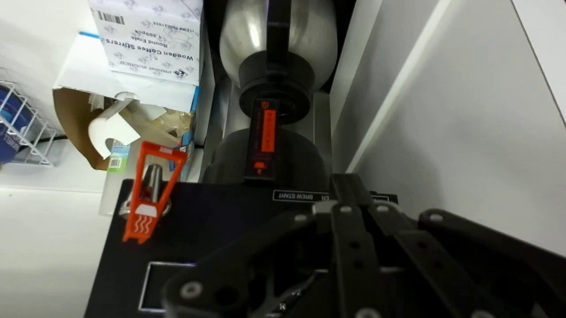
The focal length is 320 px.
Operator: From the camera, how far is the box at (150, 44) (centimetres)?
Robot: approximately 48.1 centimeters
Operator: Now determine: point (415, 216) or the orange-red tap handle at (142, 222), which is farther from the camera?
Robot: point (415, 216)
Operator: Tell me the distance from the camera to point (165, 53). Report lengths in centimetres.
Robot: approximately 49.6 centimeters
Operator: Guess how far the coffee machine at (190, 221) is from the lens. Report lengths in centimetres.
Robot: approximately 23.4 centimeters
Operator: How far are the orange-red tap handle at (142, 222) and the coffee machine at (190, 221) from each other (centimetres)?
Robot: approximately 4.8 centimeters
